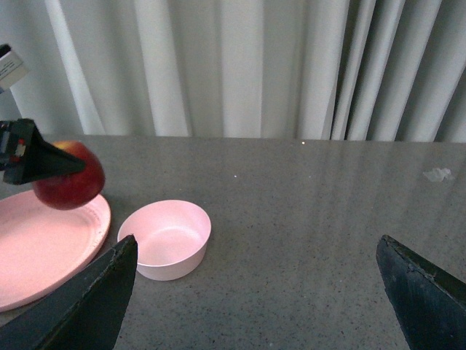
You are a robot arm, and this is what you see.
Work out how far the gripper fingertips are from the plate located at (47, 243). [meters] around 0.429 meters
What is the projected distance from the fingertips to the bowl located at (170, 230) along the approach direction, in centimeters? around 27.0 centimeters
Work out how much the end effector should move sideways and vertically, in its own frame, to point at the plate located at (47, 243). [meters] left: 0.279 meters, down: 0.222 meters
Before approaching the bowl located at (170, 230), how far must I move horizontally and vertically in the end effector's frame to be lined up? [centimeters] left: 10.5 centimeters, down: 22.2 centimeters
